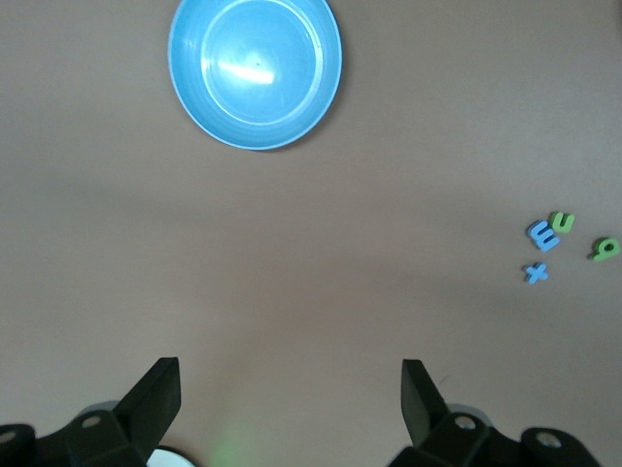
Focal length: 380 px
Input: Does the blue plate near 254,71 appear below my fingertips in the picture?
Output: No.
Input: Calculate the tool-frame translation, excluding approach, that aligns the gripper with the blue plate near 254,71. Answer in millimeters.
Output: It's 62 millimeters to the left and 234 millimeters up in the gripper's frame.
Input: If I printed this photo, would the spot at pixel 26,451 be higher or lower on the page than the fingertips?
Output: The spot at pixel 26,451 is lower in the photo.
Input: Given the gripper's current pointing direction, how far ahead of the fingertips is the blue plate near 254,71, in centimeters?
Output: 30.4 centimeters in the pointing direction.
